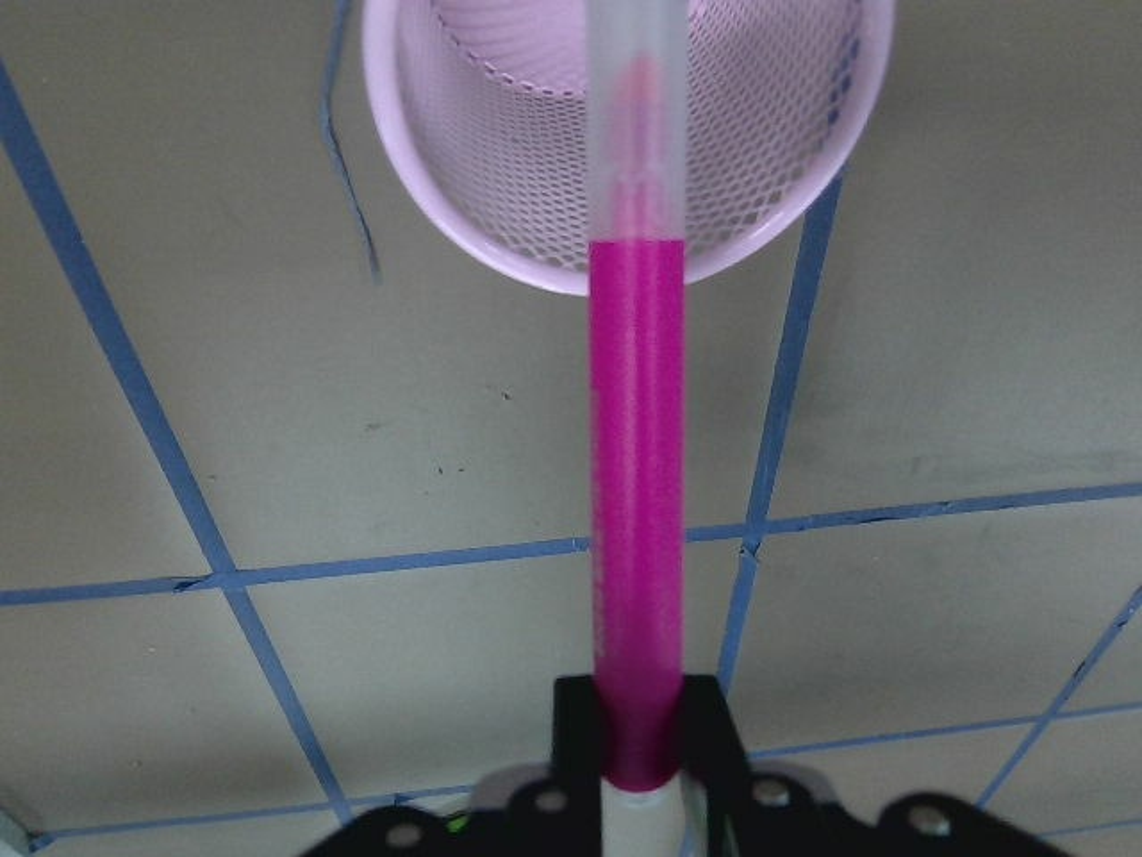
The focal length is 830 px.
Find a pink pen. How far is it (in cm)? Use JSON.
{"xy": [636, 99], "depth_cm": 11.8}
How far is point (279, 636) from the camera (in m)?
0.404
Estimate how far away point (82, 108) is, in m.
0.229
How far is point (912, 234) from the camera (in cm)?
28.8
